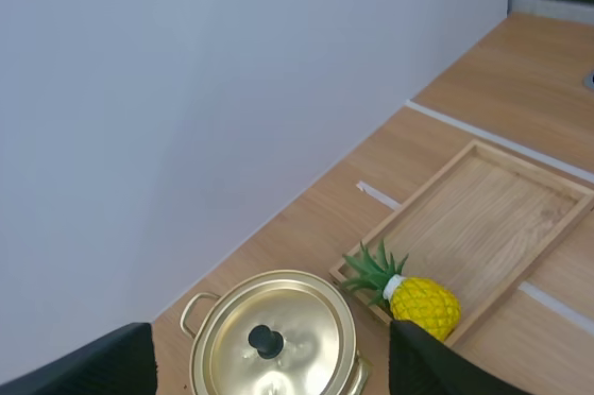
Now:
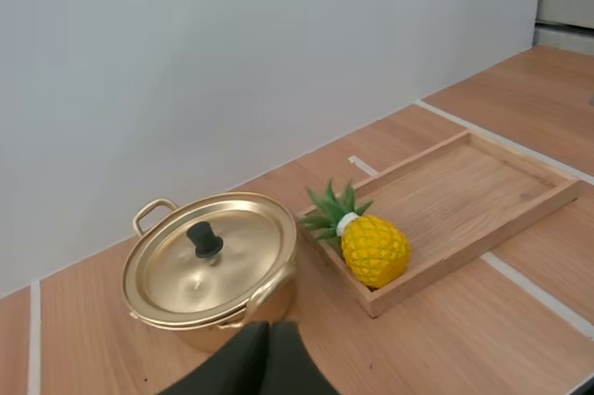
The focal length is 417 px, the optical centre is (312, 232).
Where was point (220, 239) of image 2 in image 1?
[278, 334]
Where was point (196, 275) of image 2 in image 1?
[268, 379]
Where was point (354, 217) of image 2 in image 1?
[398, 280]
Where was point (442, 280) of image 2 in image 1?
[489, 320]
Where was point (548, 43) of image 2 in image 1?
[524, 9]
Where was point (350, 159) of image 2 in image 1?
[358, 186]
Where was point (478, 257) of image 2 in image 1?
[516, 289]
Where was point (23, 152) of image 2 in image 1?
[44, 277]
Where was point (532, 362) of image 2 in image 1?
out of view
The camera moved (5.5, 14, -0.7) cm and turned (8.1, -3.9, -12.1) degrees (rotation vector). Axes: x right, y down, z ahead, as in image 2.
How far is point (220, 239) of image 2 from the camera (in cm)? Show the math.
In image 1: (278, 334)
Lens distortion: small
Without the rotation = (278, 334) rotated by (-8.1, 3.9, 12.1) degrees = (278, 391)
Parallax in y = 391 - 239 = 152 px
Pixels from centre = 391 - 232 = 159 px
Depth = (focal length * move down - pixels from centre * move ahead) / parallax = (417 * 14 - 159 * (-0.7)) / 152 = (5838 - (-111.3)) / 152 = 5949.3 / 152 = 39.1 cm
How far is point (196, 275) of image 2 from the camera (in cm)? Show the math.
In image 1: (268, 379)
Lens distortion: small
Without the rotation = (268, 379) rotated by (-8.1, 3.9, 12.1) degrees = (257, 437)
Parallax in y = 437 - 275 = 162 px
Pixels from centre = 437 - 232 = 205 px
Depth = (focal length * move down - pixels from centre * move ahead) / parallax = (417 * 14 - 205 * (-0.7)) / 162 = (5838 - (-143.5)) / 162 = 5981.5 / 162 = 36.9 cm
